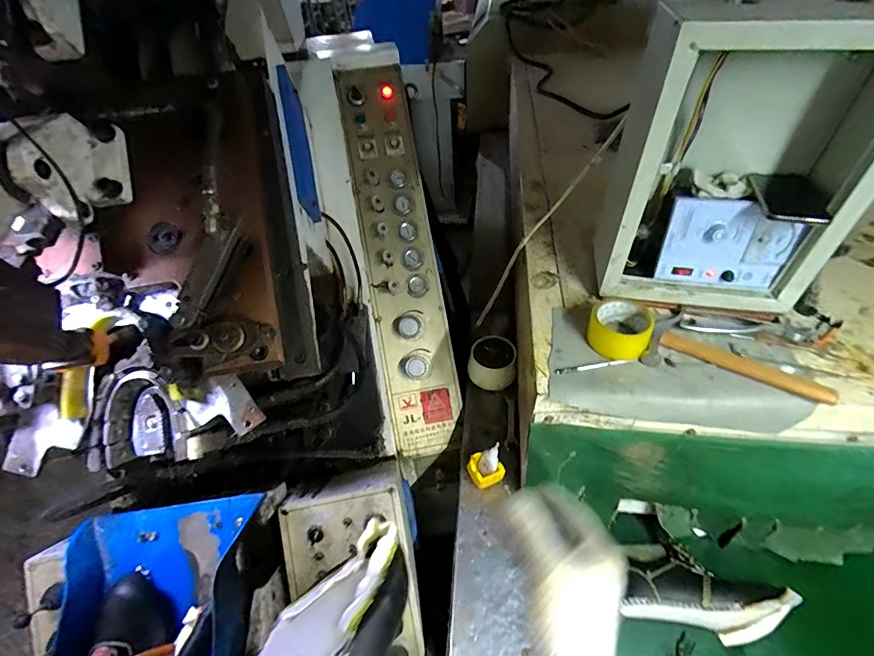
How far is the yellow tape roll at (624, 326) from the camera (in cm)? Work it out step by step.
Endpoints: (586, 329), (654, 329)
True size ≈ 10.8 cm
Apparent size = 654 - 586 = 68 px
Focal length ≈ 420 px
Depth = focal length · true size / apparent size = 420 · 10.8 / 68 = 66.7 cm
